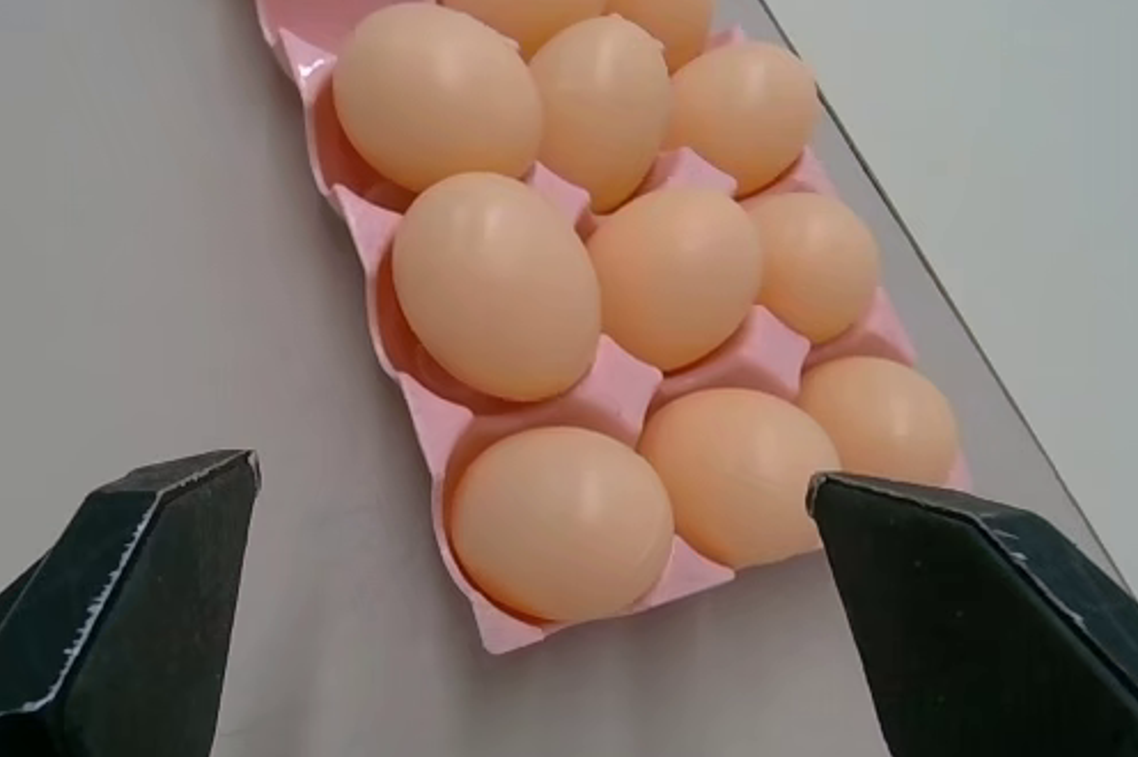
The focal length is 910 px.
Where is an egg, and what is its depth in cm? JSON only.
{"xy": [560, 514], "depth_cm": 17.0}
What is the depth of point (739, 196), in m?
0.241
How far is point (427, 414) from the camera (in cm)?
18.0
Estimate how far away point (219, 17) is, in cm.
25.1
